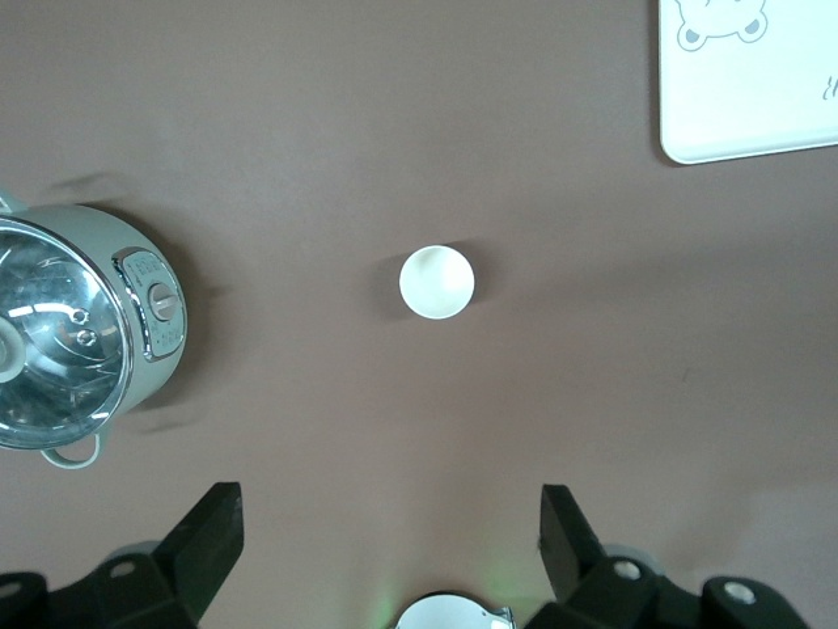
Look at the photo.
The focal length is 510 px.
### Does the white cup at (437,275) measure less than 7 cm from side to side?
nope

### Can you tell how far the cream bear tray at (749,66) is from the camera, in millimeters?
Its depth is about 543 mm.

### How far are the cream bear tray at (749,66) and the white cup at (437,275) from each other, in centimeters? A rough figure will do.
Around 40 cm, point to point.

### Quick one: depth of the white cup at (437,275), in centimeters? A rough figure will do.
The white cup at (437,275) sits about 59 cm away.

